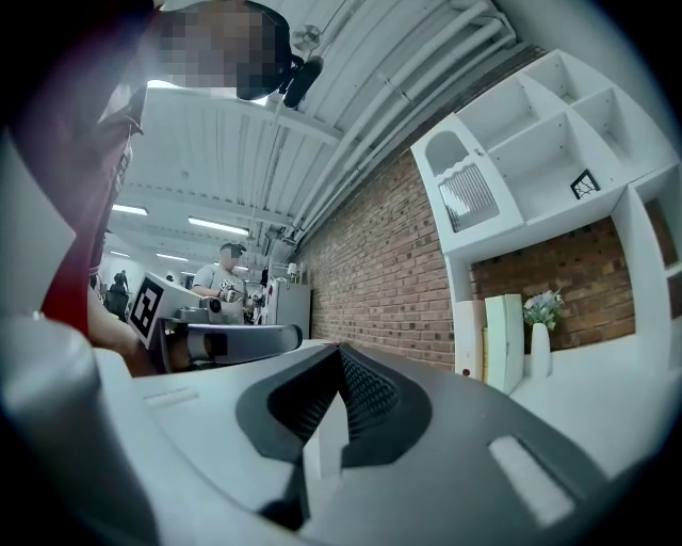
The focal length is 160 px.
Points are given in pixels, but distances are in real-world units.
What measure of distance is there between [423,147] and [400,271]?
31.54 inches

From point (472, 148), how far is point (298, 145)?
1.906m

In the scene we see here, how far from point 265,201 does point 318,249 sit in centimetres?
132.6

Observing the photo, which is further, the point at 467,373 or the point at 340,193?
the point at 340,193

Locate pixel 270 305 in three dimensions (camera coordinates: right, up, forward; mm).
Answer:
(-1081, -580, 2319)

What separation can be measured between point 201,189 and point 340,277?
286.3 centimetres

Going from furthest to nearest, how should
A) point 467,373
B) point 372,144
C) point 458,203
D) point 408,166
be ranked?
point 372,144, point 408,166, point 458,203, point 467,373

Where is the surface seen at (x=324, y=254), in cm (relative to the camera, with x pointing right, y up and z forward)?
(-24.9, 20.1, 242.4)

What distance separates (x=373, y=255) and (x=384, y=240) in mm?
169

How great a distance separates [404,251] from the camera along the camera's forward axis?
1130 millimetres

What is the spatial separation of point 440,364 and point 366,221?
1373 millimetres

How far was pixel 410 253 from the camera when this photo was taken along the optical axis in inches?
42.51

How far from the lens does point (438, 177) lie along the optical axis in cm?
60.2

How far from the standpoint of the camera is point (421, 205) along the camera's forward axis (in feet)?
3.417

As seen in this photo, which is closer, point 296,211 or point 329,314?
point 329,314

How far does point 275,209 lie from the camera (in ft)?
9.590

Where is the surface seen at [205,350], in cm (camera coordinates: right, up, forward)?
(-11.1, -6.8, 10.1)

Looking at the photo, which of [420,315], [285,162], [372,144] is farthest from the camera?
[285,162]

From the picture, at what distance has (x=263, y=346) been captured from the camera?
0.397 ft

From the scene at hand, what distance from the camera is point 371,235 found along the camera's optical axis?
1500 mm

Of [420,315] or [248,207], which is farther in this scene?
[248,207]

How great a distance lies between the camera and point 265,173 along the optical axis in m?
2.056

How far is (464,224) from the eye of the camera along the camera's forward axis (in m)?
0.513
